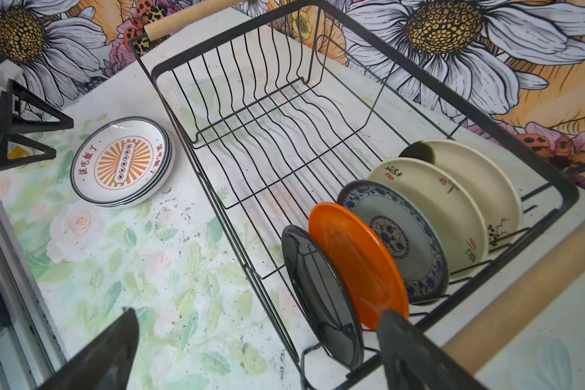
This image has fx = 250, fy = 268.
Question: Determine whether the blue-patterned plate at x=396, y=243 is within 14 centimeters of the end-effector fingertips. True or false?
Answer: False

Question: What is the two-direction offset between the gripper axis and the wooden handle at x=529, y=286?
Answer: Move the gripper 18 centimeters right and 4 centimeters down.

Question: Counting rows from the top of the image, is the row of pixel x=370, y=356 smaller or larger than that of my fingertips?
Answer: The row number is larger for pixel x=370, y=356.

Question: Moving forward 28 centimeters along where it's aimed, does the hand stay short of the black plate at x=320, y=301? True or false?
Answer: False

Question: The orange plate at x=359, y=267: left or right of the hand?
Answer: My answer: right.

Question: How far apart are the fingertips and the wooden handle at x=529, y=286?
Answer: Around 19 centimeters to the wooden handle at x=529, y=286.

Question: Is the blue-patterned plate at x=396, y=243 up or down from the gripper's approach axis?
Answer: Shift down.

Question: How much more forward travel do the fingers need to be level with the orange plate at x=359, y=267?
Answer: I'd say 15 centimeters.

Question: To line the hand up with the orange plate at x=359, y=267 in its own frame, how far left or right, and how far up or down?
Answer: The alignment correction needed for the orange plate at x=359, y=267 in the gripper's own frame is 12 centimeters right and 12 centimeters down.

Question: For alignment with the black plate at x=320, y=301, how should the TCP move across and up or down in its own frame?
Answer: The alignment correction needed for the black plate at x=320, y=301 in the gripper frame is 7 centimeters right and 15 centimeters down.

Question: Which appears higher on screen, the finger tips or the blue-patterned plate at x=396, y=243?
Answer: In the 2D image, the blue-patterned plate at x=396, y=243 appears higher than the finger tips.

